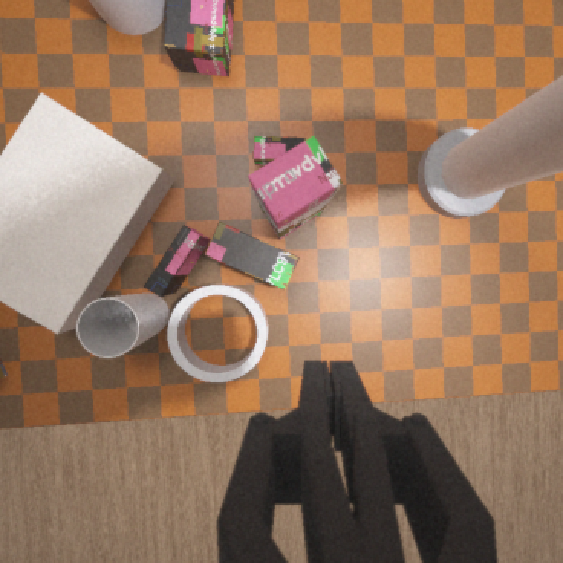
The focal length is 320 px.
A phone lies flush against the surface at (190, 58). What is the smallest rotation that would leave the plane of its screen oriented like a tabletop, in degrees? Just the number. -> 90
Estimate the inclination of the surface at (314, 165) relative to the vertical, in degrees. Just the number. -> 90
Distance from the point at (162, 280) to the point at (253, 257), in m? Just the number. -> 0.082
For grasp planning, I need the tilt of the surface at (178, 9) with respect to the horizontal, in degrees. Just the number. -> 0
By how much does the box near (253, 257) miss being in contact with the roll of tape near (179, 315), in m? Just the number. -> 0.019
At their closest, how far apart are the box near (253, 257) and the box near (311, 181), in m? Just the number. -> 0.010
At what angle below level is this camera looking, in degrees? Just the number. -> 87
